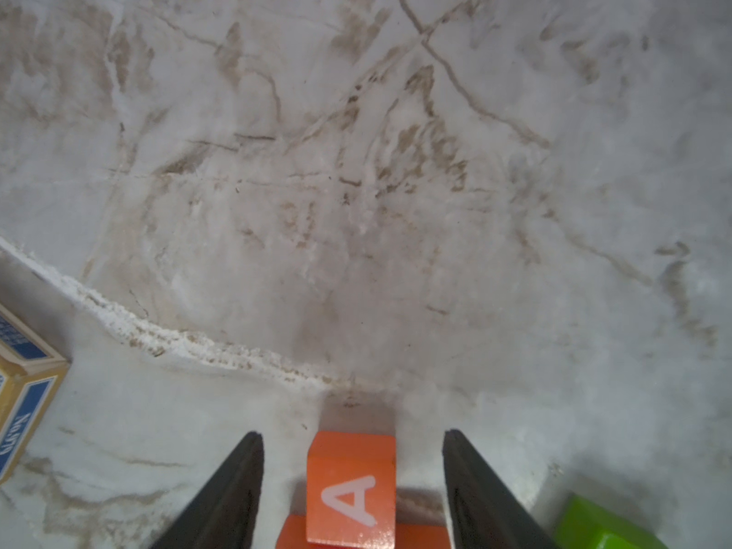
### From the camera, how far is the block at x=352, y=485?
10.1 centimeters or so.

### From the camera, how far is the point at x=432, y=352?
11.3 centimeters or so.

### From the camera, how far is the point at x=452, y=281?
11.2 centimeters or so.

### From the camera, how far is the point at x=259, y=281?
11.8 centimeters or so.

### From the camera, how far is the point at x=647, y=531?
10.7 centimeters or so.

